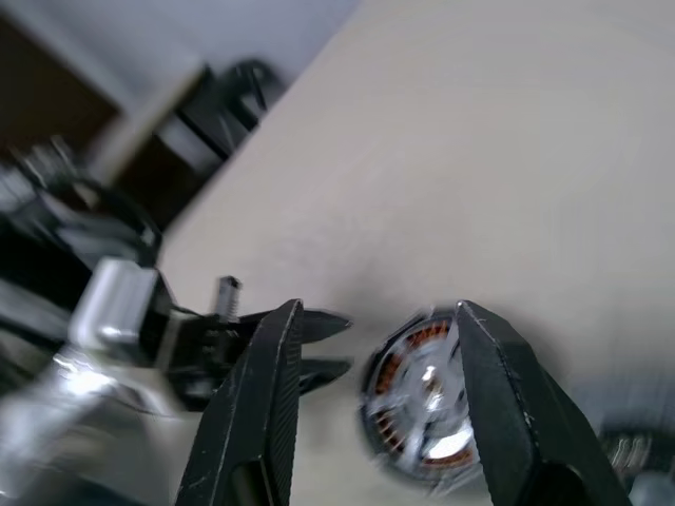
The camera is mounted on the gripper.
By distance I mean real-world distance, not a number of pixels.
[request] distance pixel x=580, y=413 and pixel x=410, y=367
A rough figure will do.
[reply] ~12 cm
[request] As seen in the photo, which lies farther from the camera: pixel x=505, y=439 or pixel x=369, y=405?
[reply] pixel x=369, y=405
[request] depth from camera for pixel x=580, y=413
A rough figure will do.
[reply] ~7 cm
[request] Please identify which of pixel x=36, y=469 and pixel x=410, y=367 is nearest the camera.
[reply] pixel x=410, y=367
